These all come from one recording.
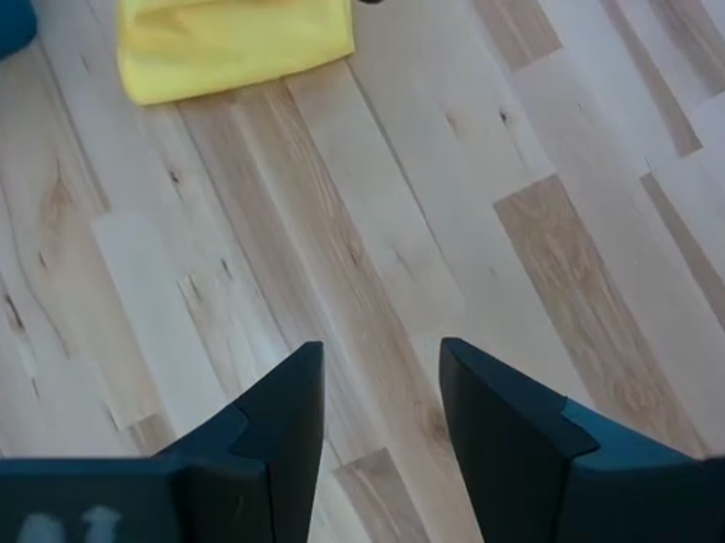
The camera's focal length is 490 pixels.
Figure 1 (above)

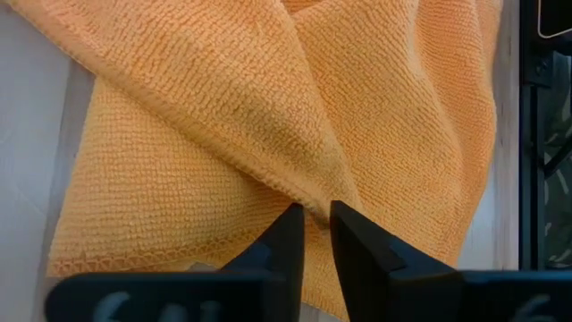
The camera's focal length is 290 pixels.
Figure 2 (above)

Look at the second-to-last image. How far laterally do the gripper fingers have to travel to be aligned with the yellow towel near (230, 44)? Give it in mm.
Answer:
Left by 82 mm
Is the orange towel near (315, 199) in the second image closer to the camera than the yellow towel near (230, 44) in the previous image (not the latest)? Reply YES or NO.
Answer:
YES
